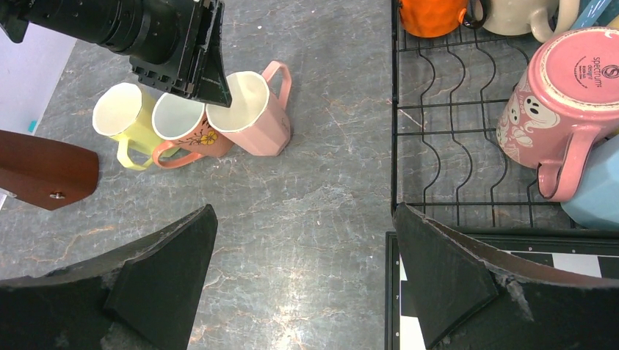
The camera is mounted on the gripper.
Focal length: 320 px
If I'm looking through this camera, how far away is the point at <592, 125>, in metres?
0.244m, roughly.
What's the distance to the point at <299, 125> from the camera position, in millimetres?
473mm or so.
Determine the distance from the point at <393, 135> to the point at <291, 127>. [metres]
Somewhere around 0.160m.
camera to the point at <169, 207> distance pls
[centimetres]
It's 49.3cm away.
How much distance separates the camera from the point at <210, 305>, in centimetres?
Somewhere near 42.4cm.
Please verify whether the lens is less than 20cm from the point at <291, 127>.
No
